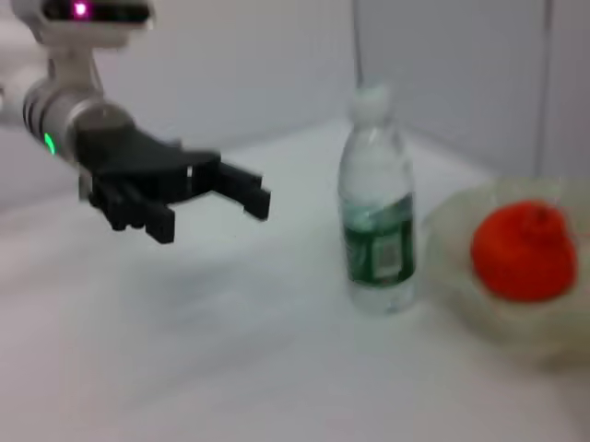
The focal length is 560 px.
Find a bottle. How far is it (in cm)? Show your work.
Position in the image: (376, 217)
Opposite edges: (338, 202), (412, 196)
Size in pixels = √((412 − 338)² + (202 − 196)²) = 74 px
Actual size ≈ 5.7 cm
Distance = focal length × actual size ÷ size in pixels = 560 × 5.7 ÷ 74 = 43.1 cm
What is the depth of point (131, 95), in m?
0.828
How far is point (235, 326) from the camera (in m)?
0.486
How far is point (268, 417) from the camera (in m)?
0.388
